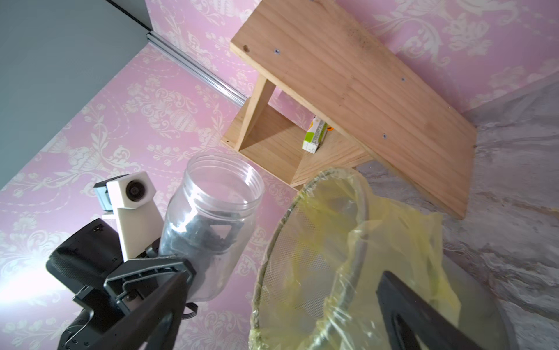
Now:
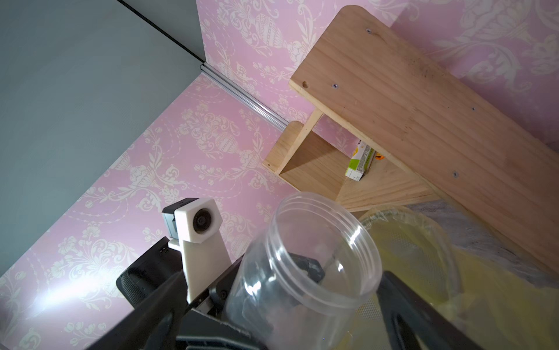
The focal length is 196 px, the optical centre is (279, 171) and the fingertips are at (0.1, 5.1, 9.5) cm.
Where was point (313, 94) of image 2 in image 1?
[254, 59]
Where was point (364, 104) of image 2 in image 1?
[305, 70]
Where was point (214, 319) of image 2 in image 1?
[146, 259]
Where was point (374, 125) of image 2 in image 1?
[314, 91]
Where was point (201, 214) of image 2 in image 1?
[134, 185]
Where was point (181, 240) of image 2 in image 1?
[115, 208]
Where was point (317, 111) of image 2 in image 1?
[261, 77]
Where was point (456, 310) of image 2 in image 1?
[360, 233]
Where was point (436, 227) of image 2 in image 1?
[358, 176]
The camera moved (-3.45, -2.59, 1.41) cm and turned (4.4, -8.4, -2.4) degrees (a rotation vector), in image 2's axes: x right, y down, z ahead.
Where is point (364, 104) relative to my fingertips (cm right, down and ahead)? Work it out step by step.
Same point in image 1: (305, 70)
Lens distortion: small
Without the rotation = (305, 70) rotated by (-4.4, 8.4, 2.4) degrees = (337, 87)
Disparity in x = 337 - 364 = -27 px
Pixels from centre = 337 - 279 = 58 px
Depth = (focal length * move right - pixels from centre * move ahead) / disparity = (196 * (-3.45) - 58 * 1.41) / (-27) = (-676.2 - 81.78) / (-27) = -757.98 / (-27) = 28.1 cm
Right of the camera ≈ 12.1 cm
Down from the camera ≈ -9.0 cm
Offset = (right, down, depth) - fingertips = (12.1, -9.0, 28.1) - (0.1, 5.1, 9.5) = (12.0, -14.1, 18.6) cm
Would the fingertips close on that exact spot? no
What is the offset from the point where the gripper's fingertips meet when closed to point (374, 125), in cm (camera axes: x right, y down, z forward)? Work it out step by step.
Same point in image 1: (314, 91)
Lens distortion: small
Without the rotation = (314, 91) rotated by (-4.4, 8.4, 2.4) degrees = (346, 108)
Disparity in x = 346 - 374 = -28 px
Pixels from centre = 346 - 279 = 67 px
Depth = (focal length * move right - pixels from centre * move ahead) / disparity = (196 * (-3.45) - 67 * 1.41) / (-28) = (-676.2 - 94.47) / (-28) = -770.67 / (-28) = 27.5 cm
Right of the camera ≈ 13.3 cm
Down from the camera ≈ -6.1 cm
Offset = (right, down, depth) - fingertips = (13.3, -6.1, 27.5) - (0.1, 5.1, 9.5) = (13.2, -11.2, 18.0) cm
Would the fingertips close on that exact spot? no
